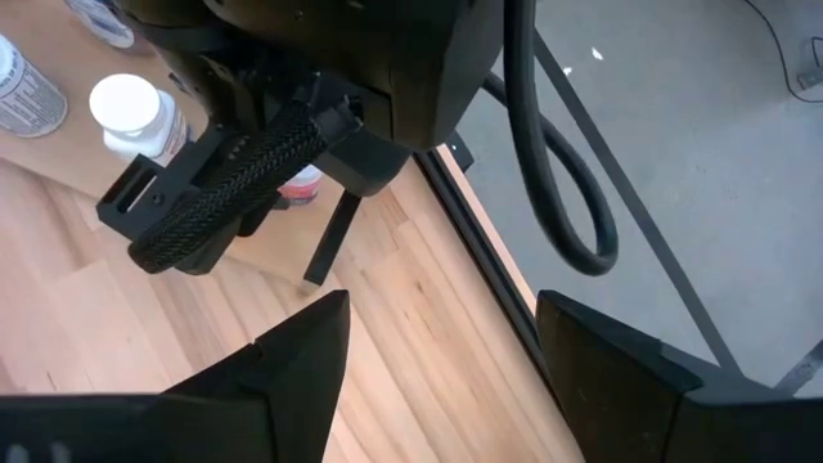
Project the fingertip-to-white bottle at pixel (135, 111) vector onto the approach axis: how long is it?
(A) 0.10 m
(B) 0.59 m
(C) 0.32 m
(D) 0.18 m
Answer: (D) 0.18 m
Need to align with the white bottle at pixel (135, 111): what's my horizontal and vertical correction?
(A) 0.18 m to the right and 0.04 m down
(B) 0.18 m to the right and 0.04 m up
(C) 0.18 m to the left and 0.04 m down
(D) 0.18 m to the left and 0.04 m up
Answer: (D) 0.18 m to the left and 0.04 m up
